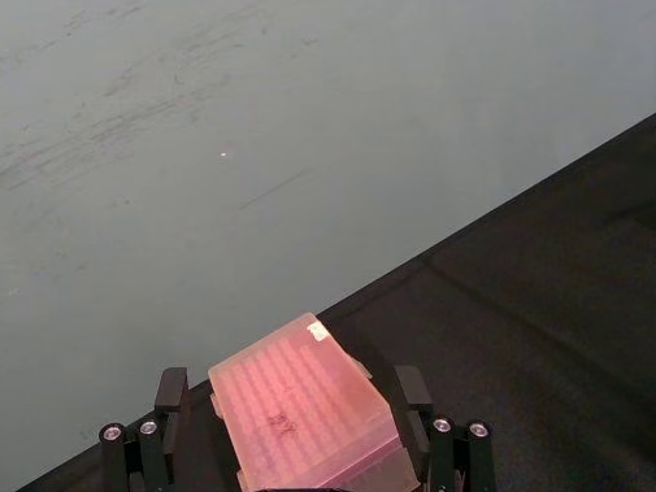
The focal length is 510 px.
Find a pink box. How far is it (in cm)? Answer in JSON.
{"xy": [303, 412], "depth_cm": 25.2}
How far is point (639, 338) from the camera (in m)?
0.28
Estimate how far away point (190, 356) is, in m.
0.78
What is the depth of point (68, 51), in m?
0.64
